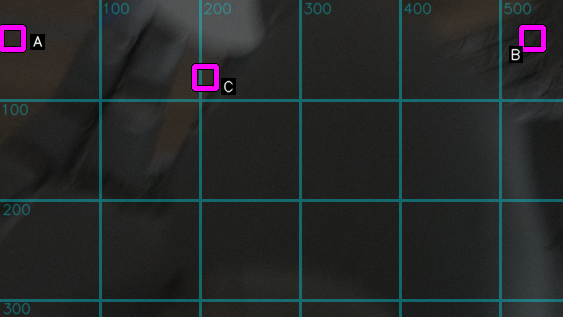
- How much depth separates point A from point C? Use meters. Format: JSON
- {"result_m": 0.147}
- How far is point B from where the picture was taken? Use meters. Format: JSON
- {"result_m": 0.447}
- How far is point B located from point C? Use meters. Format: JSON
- {"result_m": 0.332}
